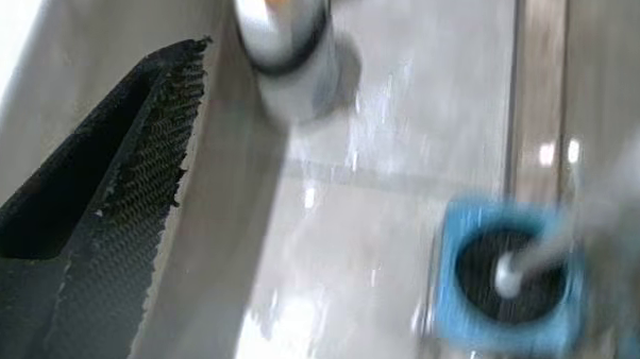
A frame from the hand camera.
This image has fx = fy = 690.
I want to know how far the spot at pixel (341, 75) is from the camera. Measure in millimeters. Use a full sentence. The distance between the camera and the spot at pixel (341, 75) comes out to 694 millimeters.
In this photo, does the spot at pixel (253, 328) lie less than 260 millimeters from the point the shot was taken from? No
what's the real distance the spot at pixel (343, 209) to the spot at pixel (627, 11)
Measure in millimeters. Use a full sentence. The segment joining the spot at pixel (343, 209) and the spot at pixel (627, 11) has a length of 356 millimeters.
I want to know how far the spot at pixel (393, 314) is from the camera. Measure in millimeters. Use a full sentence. In camera coordinates, the spot at pixel (393, 314) has a depth of 641 millimeters.
